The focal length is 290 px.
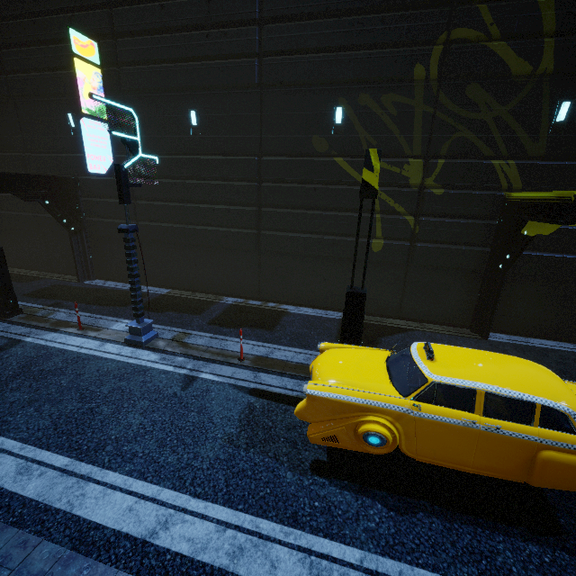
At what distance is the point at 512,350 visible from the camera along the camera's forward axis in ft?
31.3

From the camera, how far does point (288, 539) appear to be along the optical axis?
4066 millimetres

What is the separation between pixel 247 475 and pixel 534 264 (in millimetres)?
11022

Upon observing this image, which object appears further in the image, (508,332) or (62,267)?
(62,267)

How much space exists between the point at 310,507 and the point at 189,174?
11.9 meters

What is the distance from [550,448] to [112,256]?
16713 mm

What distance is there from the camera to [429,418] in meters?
4.29

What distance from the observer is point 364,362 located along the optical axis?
5.28 m

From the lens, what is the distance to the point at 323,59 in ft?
31.5

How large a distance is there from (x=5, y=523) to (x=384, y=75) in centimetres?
1352

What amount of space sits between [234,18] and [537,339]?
15553mm

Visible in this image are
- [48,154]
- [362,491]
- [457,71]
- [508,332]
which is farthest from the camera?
[48,154]

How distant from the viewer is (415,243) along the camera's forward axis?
1062 cm

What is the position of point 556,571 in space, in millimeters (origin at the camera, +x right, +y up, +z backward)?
(3589, -3782, -3848)

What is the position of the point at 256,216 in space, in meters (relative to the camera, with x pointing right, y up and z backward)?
(-1.27, 2.93, -11.80)

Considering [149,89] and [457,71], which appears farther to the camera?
[149,89]

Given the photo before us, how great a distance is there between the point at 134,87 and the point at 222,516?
14399 millimetres

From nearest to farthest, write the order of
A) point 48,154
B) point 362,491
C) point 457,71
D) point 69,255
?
1. point 362,491
2. point 457,71
3. point 48,154
4. point 69,255

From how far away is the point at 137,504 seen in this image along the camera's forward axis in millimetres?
4434

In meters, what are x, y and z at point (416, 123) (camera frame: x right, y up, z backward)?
(4.29, 5.50, -9.64)

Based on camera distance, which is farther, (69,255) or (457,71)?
(69,255)

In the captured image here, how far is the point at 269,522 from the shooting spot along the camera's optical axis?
168 inches

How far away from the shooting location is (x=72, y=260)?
15188 millimetres
